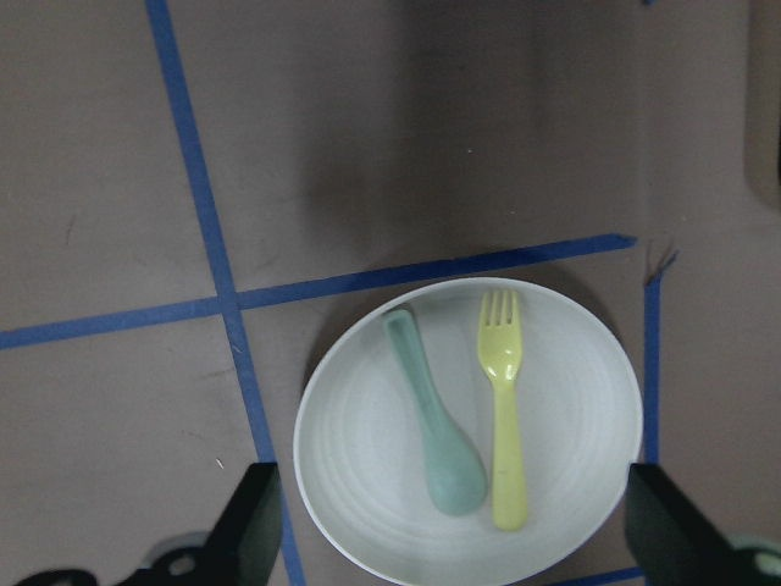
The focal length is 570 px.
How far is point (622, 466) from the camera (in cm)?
35.7
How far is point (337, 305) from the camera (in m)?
0.323
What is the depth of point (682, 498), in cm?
11.9
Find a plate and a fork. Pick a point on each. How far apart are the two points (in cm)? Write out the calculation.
Plate: pixel (356, 444), depth ≈ 35.0 cm
Fork: pixel (500, 347), depth ≈ 32.6 cm
Offset across the image ≈ 10.5 cm
Depth offset = 35.0 − 32.6 = 2.4 cm
Straight-line distance = √(offset across the image² + depth offset²) = √(10.5² + 2.4²) = 10.8 cm
